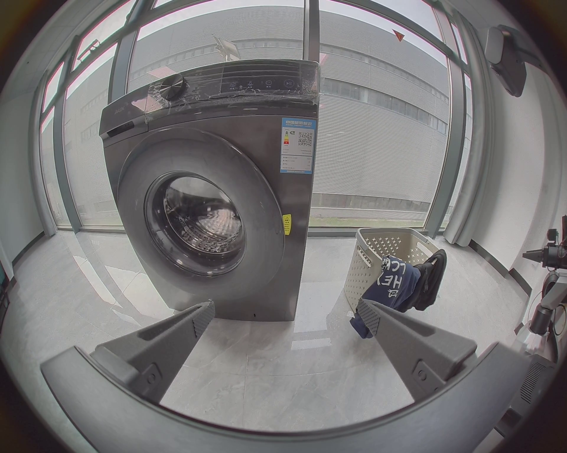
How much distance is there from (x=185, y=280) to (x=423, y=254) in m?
1.010

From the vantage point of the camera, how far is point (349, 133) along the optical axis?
0.953 metres

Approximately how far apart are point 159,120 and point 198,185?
178 mm

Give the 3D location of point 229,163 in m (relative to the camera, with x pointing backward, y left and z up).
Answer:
(-0.261, 0.098, 0.114)

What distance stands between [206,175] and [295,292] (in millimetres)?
435

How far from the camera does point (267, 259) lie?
36.6 cm

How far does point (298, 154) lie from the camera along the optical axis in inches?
11.42

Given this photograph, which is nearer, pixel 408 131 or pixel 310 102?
pixel 310 102

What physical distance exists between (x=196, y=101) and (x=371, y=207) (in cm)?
139.0

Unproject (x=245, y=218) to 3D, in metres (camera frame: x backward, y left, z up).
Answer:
(-0.326, 0.080, 0.016)

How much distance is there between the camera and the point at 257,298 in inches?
19.69

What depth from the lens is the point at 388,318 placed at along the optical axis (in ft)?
0.206

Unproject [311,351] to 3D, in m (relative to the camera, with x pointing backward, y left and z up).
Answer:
(-0.484, -0.111, -0.484)

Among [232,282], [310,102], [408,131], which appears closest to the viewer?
[310,102]

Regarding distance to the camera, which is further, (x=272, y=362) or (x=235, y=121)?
(x=272, y=362)

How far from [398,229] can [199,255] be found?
0.880 meters

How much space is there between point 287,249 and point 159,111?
44.7cm

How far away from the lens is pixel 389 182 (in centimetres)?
113.5

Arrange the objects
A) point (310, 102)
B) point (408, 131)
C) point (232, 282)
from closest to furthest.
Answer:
1. point (310, 102)
2. point (232, 282)
3. point (408, 131)

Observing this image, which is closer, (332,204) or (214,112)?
(214,112)

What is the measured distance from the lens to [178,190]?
345 millimetres

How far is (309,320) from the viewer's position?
611 millimetres

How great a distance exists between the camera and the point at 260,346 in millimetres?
501
